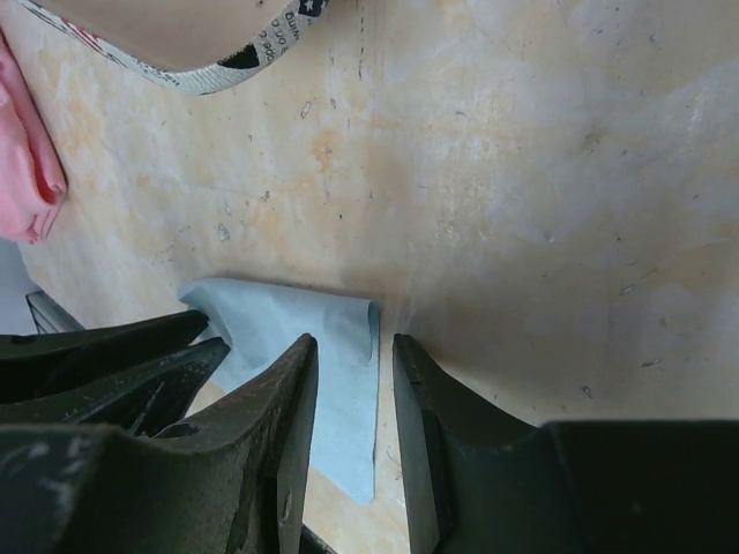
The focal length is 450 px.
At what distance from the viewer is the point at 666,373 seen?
0.099 metres

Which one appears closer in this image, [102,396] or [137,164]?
[102,396]

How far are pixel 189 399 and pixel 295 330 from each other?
0.089 metres

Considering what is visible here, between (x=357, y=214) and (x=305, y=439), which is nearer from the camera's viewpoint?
(x=305, y=439)

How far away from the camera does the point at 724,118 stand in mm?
79

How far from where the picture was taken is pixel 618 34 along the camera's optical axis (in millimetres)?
85

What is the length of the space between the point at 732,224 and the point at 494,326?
5.8cm

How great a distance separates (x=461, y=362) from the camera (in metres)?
0.138

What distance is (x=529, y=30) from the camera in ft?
0.313

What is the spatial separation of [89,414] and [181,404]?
5.3 cm

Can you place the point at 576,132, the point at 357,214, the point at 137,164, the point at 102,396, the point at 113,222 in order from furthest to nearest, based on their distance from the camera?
the point at 113,222
the point at 137,164
the point at 102,396
the point at 357,214
the point at 576,132

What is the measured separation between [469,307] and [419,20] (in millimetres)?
76

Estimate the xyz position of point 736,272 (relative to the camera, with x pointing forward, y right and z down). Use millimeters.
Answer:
(85, 70, -1)

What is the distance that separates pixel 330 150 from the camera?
0.146 m

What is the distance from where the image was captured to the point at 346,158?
0.143 metres

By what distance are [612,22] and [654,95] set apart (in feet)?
0.053

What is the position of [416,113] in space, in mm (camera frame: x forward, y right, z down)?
(121, 13, -45)

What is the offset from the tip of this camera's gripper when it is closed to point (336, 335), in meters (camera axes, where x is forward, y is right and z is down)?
(0.015, -0.008, 0.000)

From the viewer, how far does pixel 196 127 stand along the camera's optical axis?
19.7cm

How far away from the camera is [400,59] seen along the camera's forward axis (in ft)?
0.389

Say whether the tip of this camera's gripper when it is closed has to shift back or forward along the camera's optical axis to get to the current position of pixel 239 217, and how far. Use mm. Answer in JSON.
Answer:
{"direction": "forward", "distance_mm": 47}

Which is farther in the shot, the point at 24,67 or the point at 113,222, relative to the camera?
the point at 24,67

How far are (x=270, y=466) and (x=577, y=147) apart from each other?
88mm

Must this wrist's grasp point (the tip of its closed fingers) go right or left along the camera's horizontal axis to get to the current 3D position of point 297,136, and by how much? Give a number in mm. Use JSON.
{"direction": "left", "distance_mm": 21}

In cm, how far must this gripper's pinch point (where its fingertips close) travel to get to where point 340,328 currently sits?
1.5

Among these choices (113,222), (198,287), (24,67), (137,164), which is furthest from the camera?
(24,67)

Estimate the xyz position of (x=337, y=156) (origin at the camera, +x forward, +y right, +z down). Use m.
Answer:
(0.145, -0.010, -0.040)
